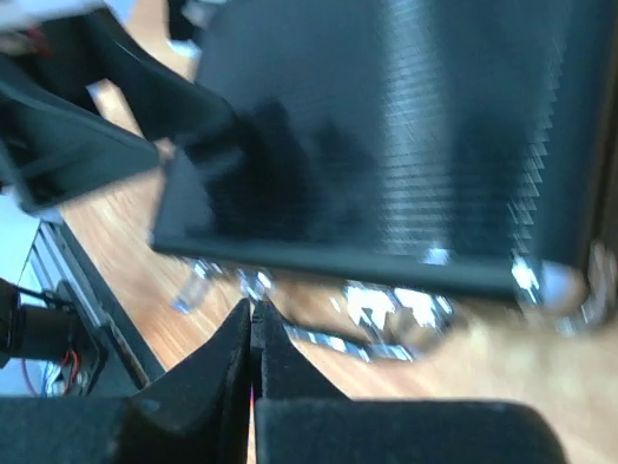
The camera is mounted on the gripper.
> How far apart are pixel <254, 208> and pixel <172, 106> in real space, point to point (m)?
0.104 metres
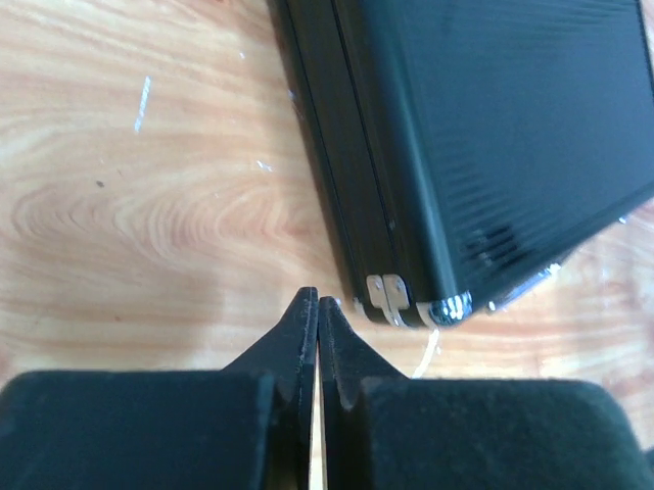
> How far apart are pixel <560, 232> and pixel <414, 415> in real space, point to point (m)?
0.225 metres
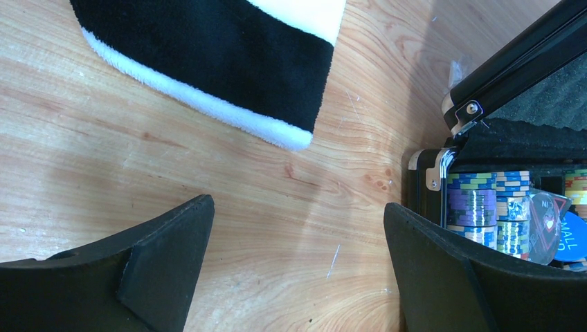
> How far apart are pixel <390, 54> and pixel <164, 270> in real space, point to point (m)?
0.194 metres
